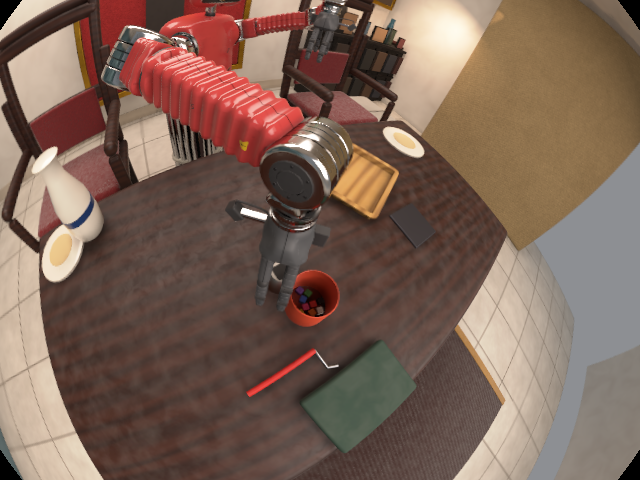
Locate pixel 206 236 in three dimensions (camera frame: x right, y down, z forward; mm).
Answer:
(-265, -8, 495)

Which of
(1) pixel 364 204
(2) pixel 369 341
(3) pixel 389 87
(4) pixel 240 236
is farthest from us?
(3) pixel 389 87

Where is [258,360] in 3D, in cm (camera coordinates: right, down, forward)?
(-11.9, 23.3, 39.3)

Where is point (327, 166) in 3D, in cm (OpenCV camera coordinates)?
(0.6, -5.8, 17.5)

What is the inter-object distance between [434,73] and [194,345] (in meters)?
3.58

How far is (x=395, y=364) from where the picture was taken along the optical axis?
425 mm

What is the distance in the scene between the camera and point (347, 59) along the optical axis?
1392 millimetres

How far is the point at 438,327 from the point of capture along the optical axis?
0.53 metres

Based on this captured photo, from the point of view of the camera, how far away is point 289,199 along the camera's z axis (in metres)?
0.21

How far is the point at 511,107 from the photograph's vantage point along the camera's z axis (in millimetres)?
1582

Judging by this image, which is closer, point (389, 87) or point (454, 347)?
point (454, 347)

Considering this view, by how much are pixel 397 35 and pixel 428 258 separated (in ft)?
11.73

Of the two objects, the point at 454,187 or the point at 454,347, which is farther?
the point at 454,347

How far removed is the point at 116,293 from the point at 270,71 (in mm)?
2965

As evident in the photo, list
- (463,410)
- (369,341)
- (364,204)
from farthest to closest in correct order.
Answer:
(463,410), (364,204), (369,341)

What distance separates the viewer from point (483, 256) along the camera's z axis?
720 millimetres

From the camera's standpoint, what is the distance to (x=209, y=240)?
1.614 ft

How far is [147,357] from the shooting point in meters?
0.33

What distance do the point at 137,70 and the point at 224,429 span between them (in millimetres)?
561

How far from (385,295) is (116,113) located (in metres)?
1.30

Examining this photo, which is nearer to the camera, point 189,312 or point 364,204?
point 189,312

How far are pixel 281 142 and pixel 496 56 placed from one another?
2980mm

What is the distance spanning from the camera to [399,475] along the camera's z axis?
78.8 centimetres
